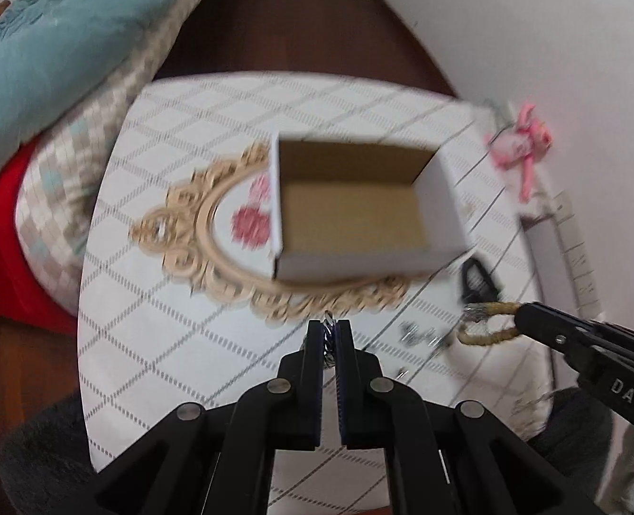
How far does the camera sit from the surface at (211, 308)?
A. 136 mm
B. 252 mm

B. 252 mm

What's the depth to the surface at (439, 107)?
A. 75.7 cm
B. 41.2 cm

B. 41.2 cm

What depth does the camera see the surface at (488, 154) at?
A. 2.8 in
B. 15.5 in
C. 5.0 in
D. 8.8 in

B. 15.5 in

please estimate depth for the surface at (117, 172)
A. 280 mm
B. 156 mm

A. 280 mm

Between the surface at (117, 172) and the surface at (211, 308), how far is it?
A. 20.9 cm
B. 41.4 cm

A. 20.9 cm

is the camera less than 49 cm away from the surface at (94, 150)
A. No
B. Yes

B. Yes

